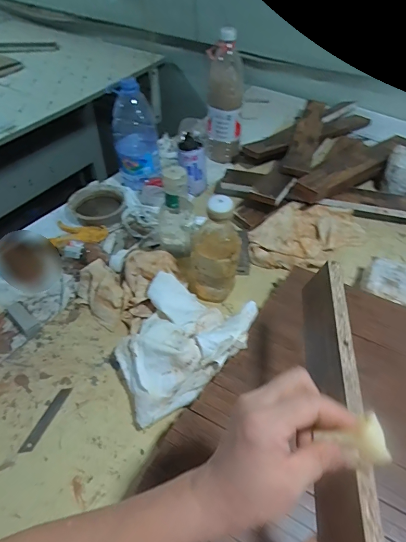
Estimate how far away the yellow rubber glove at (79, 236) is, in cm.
81.8
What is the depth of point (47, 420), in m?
0.54
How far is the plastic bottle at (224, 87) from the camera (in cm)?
93.0
